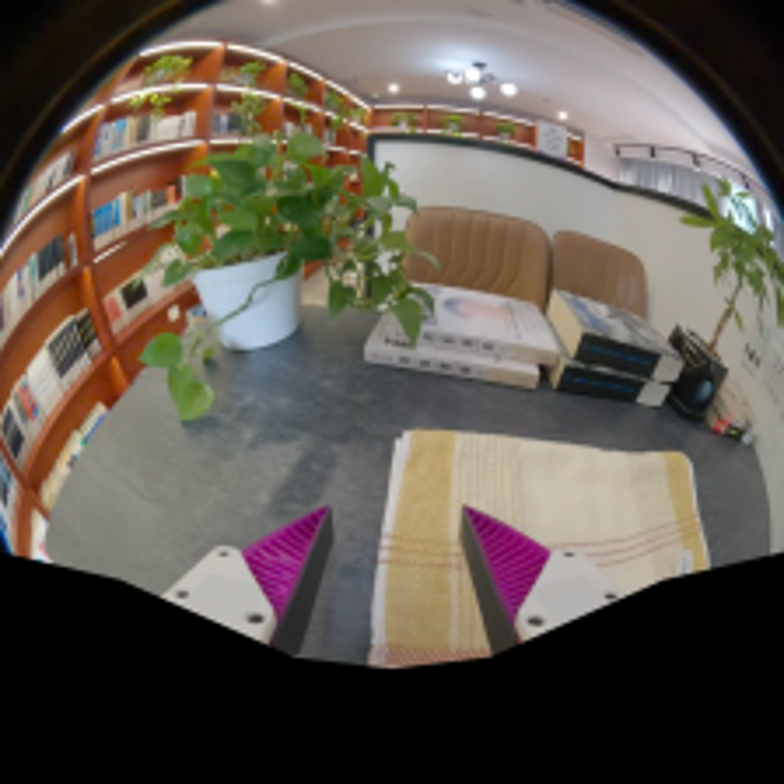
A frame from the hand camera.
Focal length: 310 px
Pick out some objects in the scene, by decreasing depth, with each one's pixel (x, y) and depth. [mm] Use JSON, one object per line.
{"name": "brown leather chair", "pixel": [474, 250], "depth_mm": 754}
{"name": "brown leather chair", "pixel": [589, 267], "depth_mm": 746}
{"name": "white thick book", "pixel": [383, 344], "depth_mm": 362}
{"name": "white thick book", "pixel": [495, 327], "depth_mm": 358}
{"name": "black and beige book", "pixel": [568, 372], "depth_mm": 326}
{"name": "black and beige book", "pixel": [589, 330], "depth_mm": 298}
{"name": "potted green plant", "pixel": [246, 229], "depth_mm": 248}
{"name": "yellow striped cloth", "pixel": [635, 516], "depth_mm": 189}

